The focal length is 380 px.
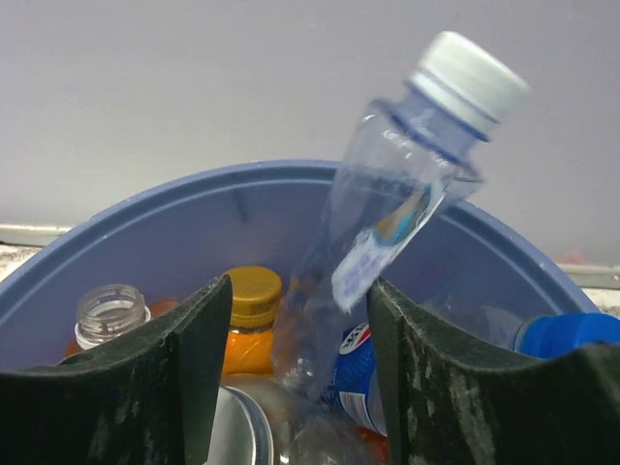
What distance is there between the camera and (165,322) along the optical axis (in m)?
0.097

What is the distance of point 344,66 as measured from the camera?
33.8 cm

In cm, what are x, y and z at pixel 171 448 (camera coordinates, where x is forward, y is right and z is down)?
(8.4, -3.2, 4.8)

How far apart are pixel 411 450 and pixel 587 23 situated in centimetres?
34.5

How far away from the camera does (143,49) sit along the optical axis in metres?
0.352

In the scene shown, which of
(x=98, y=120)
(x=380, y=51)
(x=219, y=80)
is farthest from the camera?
(x=98, y=120)

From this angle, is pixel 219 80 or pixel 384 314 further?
pixel 219 80

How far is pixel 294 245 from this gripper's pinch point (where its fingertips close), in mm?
76

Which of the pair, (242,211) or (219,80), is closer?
(242,211)

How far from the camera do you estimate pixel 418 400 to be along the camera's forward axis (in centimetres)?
7.7

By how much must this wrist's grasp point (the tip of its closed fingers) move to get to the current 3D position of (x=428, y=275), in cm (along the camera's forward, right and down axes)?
(4.0, 6.3, 0.1)

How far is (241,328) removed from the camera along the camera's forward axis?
0.211m

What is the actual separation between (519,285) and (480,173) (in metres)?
0.276

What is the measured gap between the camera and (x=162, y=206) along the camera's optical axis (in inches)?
7.61

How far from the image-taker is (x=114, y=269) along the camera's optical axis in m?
0.185

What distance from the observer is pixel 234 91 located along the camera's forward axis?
0.371 m

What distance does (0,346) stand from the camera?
0.151 meters

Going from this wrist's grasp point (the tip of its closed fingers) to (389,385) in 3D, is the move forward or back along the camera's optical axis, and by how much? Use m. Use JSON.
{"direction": "back", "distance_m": 0.045}

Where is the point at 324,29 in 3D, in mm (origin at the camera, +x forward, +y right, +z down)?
(316, 9, -173)

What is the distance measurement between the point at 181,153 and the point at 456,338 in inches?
16.43

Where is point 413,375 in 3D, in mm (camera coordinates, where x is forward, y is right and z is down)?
(81, 21, 30)

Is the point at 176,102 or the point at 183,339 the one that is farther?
the point at 176,102

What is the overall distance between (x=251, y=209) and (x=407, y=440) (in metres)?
0.147

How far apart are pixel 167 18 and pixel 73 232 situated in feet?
0.800

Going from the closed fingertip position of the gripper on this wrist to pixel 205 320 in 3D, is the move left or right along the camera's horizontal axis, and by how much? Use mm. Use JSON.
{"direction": "left", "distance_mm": 26}

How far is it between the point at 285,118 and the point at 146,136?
0.165 metres

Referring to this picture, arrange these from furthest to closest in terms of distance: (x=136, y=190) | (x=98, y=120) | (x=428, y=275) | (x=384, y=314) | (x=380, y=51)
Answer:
(x=136, y=190) > (x=98, y=120) > (x=380, y=51) > (x=428, y=275) > (x=384, y=314)
